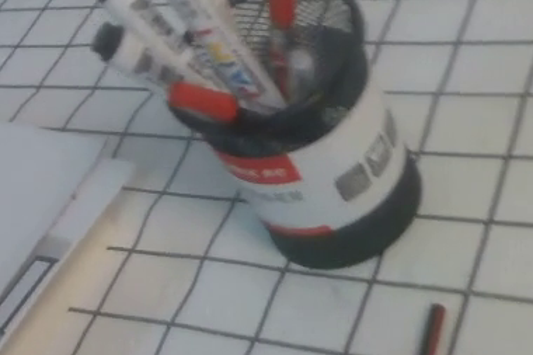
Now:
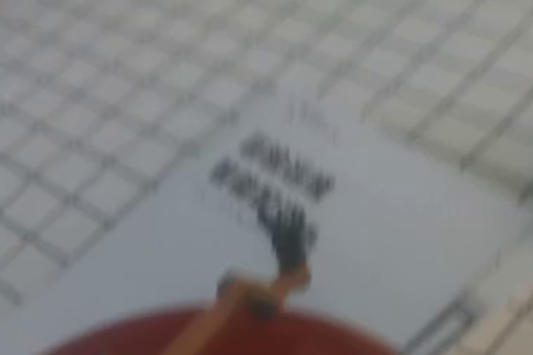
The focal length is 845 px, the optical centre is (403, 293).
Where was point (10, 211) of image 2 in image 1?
out of view
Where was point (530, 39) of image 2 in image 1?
hidden
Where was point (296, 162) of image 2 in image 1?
out of view
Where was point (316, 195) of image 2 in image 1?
out of view
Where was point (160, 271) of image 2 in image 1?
out of view
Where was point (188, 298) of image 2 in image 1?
out of view
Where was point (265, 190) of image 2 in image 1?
out of view
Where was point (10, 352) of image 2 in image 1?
out of view
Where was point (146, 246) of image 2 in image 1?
out of view
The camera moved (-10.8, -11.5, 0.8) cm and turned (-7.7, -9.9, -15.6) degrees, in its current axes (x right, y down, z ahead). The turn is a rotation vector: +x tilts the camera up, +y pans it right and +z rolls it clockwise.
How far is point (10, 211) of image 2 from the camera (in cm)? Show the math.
Same point in image 1: out of view, so can't triangulate
Estimated depth ≈ 62.5 cm
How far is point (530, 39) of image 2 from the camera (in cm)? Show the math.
Same point in image 1: hidden, so can't triangulate
Estimated depth ≈ 58.6 cm
